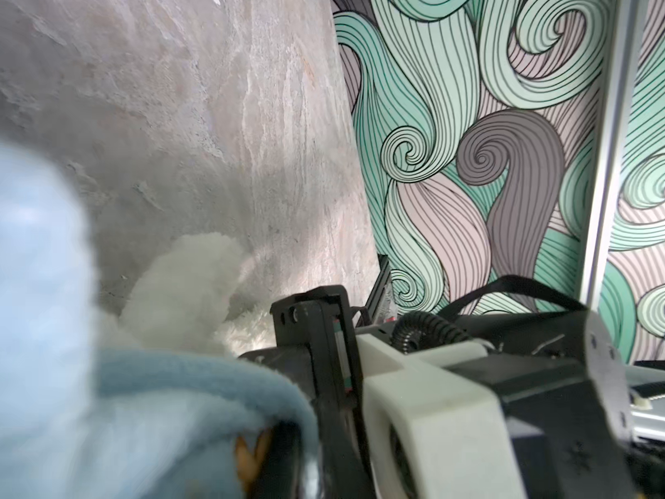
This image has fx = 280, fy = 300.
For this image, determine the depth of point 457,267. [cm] 71.1 cm
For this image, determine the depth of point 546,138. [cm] 55.2 cm
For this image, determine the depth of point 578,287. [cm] 61.6 cm
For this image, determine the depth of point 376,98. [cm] 61.4 cm
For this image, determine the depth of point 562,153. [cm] 55.2 cm
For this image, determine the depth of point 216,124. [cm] 25.1 cm
